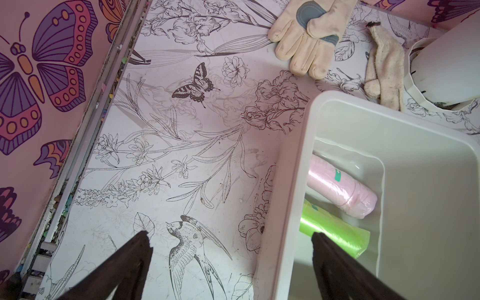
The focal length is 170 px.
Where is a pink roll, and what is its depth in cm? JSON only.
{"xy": [352, 197], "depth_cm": 27.0}
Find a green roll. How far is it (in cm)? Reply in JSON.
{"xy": [349, 236], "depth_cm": 25.4}
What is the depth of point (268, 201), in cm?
30.0
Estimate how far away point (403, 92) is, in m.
0.332
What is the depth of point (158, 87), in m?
0.317
